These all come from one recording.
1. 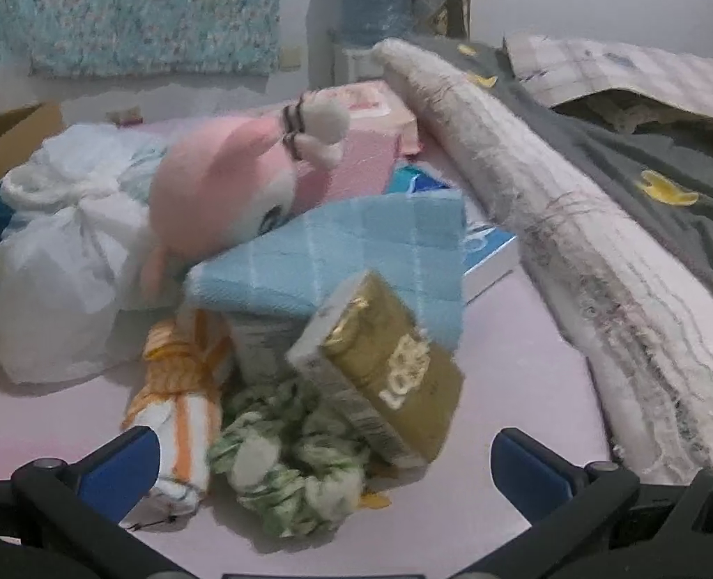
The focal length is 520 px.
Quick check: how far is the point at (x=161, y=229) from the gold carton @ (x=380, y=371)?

approximately 15.1 centimetres

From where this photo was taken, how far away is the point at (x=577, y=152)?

approximately 44.7 centimetres

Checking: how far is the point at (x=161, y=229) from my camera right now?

approximately 27.9 centimetres

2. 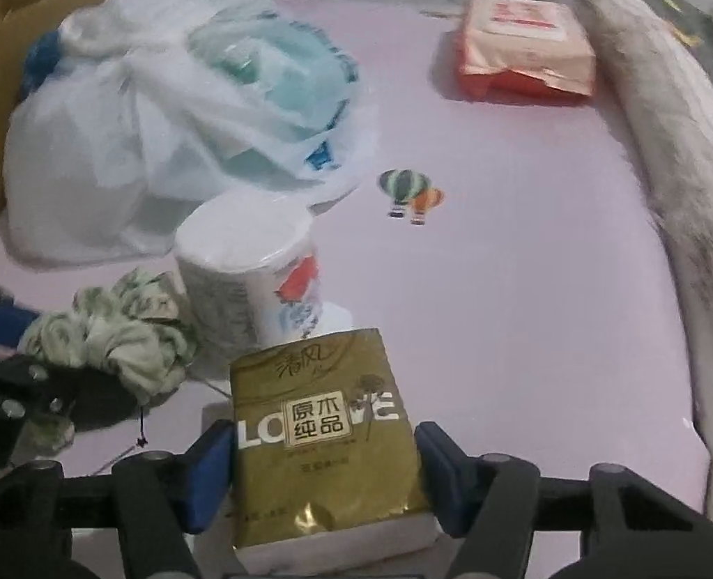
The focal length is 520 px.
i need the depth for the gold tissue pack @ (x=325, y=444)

approximately 12.1 centimetres

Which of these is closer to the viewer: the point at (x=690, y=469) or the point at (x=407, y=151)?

the point at (x=690, y=469)

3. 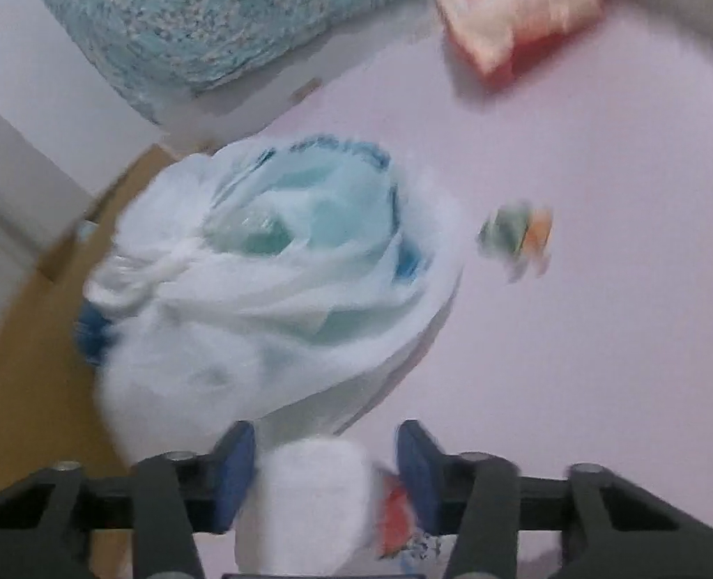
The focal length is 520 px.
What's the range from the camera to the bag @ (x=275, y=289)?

approximately 21.9 centimetres

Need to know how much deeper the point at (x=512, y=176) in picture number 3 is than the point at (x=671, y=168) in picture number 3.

approximately 8.7 centimetres

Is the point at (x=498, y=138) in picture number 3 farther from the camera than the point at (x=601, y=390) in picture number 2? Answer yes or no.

yes

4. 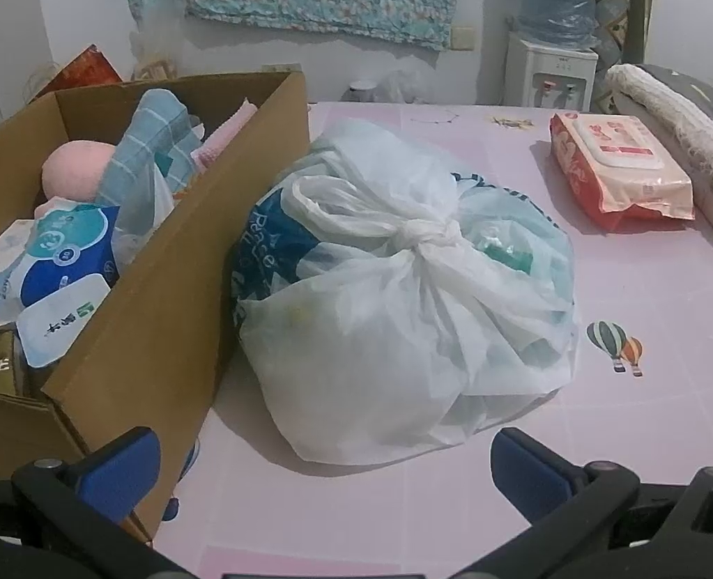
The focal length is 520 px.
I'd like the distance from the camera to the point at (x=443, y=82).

approximately 179.8 centimetres

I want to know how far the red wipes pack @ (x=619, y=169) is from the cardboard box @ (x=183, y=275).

approximately 41.5 centimetres

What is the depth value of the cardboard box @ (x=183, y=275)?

approximately 26.3 centimetres

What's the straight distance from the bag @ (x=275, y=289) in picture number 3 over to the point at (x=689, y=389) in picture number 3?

approximately 16.3 centimetres

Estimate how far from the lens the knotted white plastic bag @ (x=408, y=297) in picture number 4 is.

approximately 26.8 centimetres

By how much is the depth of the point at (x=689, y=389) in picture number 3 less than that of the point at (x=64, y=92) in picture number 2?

10.6 centimetres

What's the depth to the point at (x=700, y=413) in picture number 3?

approximately 13.0 centimetres

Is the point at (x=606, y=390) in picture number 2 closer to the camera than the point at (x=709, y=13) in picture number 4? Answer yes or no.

yes

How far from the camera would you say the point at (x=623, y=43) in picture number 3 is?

approximately 26.8 centimetres

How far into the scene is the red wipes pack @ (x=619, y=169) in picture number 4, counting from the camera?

approximately 46.0 centimetres

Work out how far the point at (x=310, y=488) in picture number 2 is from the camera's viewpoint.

approximately 11.3 centimetres

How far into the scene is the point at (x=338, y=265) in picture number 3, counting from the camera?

approximately 22.5 centimetres

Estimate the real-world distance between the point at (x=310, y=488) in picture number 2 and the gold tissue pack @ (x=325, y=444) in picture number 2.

approximately 1.2 centimetres

